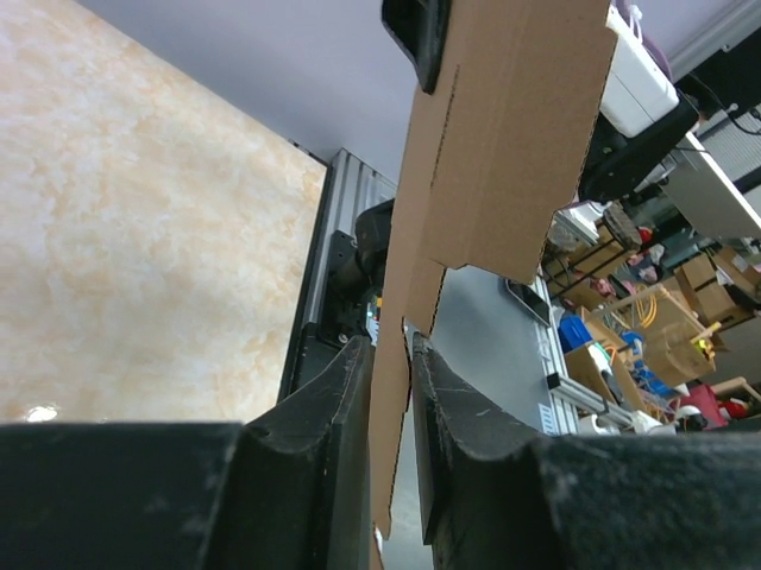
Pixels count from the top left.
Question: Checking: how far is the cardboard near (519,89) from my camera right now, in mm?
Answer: Approx. 127 millimetres.

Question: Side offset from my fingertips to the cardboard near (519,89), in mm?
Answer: Right: 35 millimetres.

